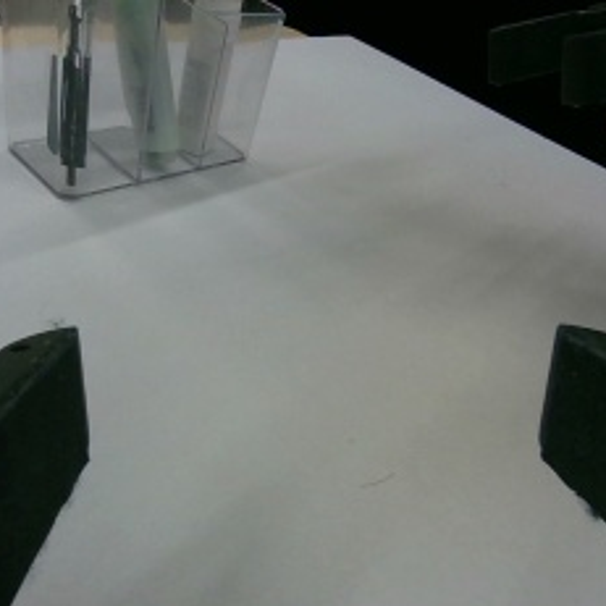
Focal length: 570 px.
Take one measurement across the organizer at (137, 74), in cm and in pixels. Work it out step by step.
Physical size ~ 13.1 cm
Edges: (6, 99), (261, 99)
Size in the image = 261 - 6 = 255 px
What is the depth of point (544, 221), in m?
0.400
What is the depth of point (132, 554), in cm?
15.7
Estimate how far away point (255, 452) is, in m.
0.193
